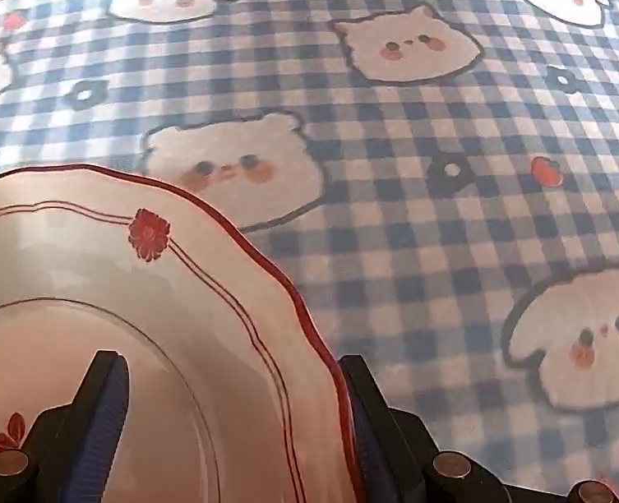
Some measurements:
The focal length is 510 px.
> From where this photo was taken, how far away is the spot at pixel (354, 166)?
roughly 10.6 in
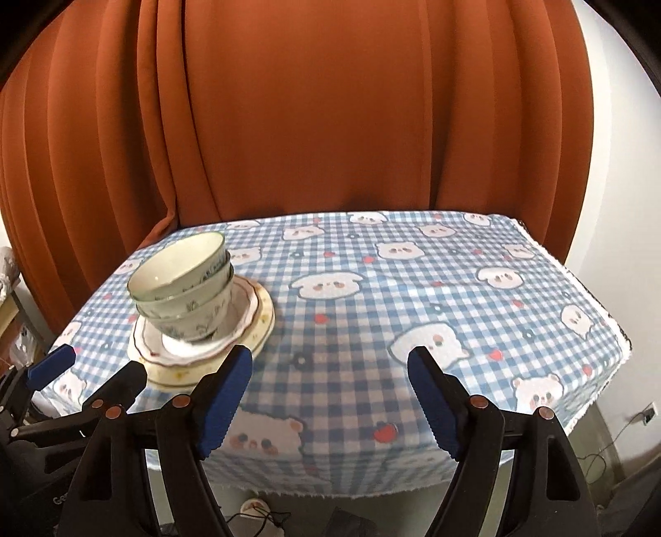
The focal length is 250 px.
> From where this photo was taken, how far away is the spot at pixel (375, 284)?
roughly 16.0 in
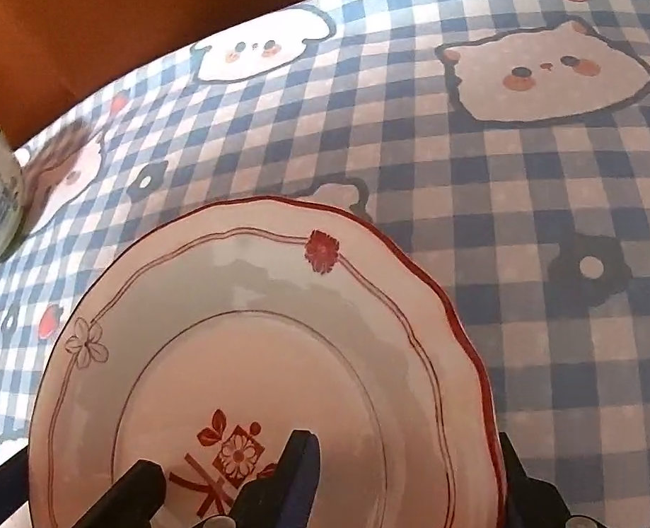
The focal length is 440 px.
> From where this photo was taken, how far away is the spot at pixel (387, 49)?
roughly 8.5 in
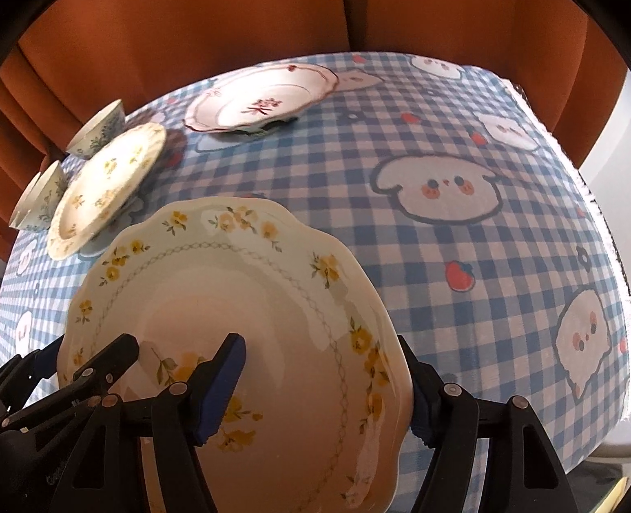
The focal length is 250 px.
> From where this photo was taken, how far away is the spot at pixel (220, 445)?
roughly 3.9 in
